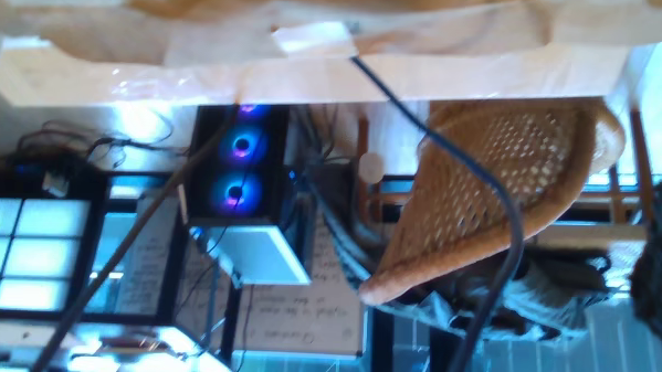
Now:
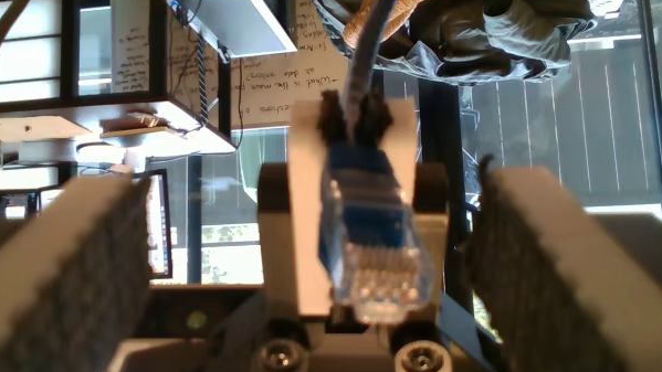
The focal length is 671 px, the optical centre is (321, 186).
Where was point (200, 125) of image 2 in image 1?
[202, 351]
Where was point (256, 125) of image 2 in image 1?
[259, 348]
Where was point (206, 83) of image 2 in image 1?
[215, 300]
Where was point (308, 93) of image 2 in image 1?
[316, 322]
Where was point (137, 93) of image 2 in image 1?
[143, 315]
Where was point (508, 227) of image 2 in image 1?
moved
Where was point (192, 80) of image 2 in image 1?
[202, 295]
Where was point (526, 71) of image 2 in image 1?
[541, 334]
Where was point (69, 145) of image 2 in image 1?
[63, 353]
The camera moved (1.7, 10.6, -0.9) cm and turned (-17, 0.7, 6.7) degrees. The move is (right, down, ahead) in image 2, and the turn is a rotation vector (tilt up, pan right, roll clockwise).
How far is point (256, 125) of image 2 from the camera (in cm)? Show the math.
Match in image 1: (259, 348)
Lens distortion: small
Corrected for the turn = (259, 348) rotated by (17, -0.7, -6.7) degrees = (260, 153)
Parallax in y = 153 - 125 = 28 px
Pixels from centre = 153 - 186 = -33 px
Depth = (focal length * move down - pixels from centre * move ahead) / parallax = (671 * 10.6 - (-33) * (-0.9)) / 28 = (7112.6 - 29.7) / 28 = 7082.9 / 28 = 253.0 cm
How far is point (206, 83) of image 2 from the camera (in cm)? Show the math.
Match in image 1: (215, 300)
Lens distortion: small
Corrected for the turn = (215, 300) rotated by (17, -0.7, -6.7) degrees = (210, 112)
Parallax in y = 112 - 83 = 29 px
Pixels from centre = 112 - 186 = -74 px
Depth = (focal length * move down - pixels from centre * move ahead) / parallax = (671 * 10.6 - (-74) * (-0.9)) / 29 = (7112.6 - 66.6) / 29 = 7046 / 29 = 243.0 cm
